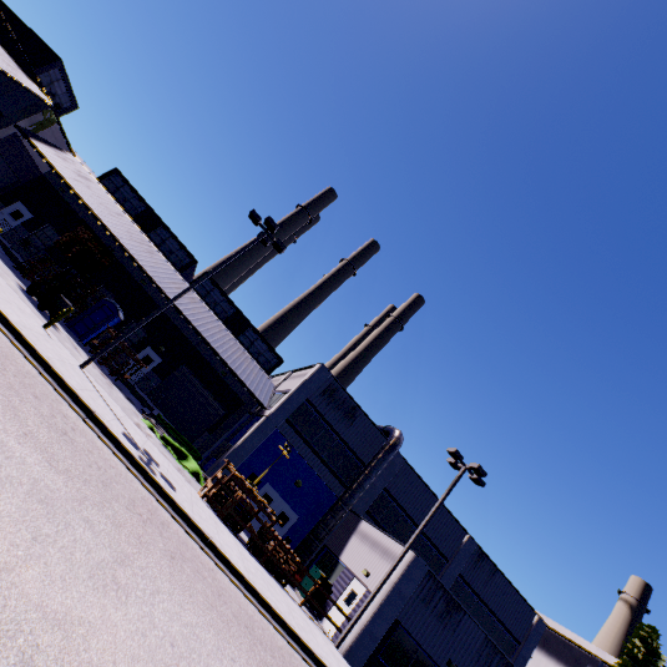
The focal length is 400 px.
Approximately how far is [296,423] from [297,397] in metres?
1.70

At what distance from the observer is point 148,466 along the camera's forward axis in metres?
12.4

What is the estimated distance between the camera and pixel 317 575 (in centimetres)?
2104

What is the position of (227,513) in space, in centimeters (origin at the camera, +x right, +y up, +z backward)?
(-444, -742, -1701)

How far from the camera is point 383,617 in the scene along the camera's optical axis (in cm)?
1798

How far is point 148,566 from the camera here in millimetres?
7319

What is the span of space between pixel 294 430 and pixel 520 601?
20788 millimetres

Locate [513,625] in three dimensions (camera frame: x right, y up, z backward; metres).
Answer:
(12.53, -20.34, -29.48)

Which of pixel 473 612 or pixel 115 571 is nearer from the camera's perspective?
pixel 115 571

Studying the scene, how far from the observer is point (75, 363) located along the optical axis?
50.0 ft

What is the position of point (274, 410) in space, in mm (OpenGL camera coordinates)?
(-3755, -4839, -25584)

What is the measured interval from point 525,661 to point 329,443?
20511 millimetres

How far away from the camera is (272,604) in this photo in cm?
1263

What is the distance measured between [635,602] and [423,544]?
143 ft

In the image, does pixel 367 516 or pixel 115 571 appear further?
pixel 367 516

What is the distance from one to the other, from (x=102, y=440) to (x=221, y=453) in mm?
17778

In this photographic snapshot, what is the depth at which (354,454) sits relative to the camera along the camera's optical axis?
27248 mm

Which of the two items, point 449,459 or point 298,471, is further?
point 298,471

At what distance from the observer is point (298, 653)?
1213 centimetres

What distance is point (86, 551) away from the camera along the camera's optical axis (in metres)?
5.75

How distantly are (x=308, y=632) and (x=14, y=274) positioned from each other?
73.5ft

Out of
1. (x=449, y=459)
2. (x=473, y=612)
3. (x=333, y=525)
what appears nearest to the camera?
(x=449, y=459)

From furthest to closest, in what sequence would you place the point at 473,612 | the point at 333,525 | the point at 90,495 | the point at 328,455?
the point at 473,612 > the point at 328,455 > the point at 333,525 > the point at 90,495
